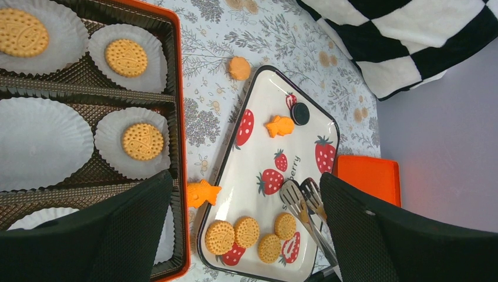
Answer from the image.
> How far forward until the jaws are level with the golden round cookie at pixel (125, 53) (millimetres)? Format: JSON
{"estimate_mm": 205}
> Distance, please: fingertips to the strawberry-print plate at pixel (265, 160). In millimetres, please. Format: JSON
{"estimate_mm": 306}
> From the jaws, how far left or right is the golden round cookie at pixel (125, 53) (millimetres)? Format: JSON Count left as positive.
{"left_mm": 154}
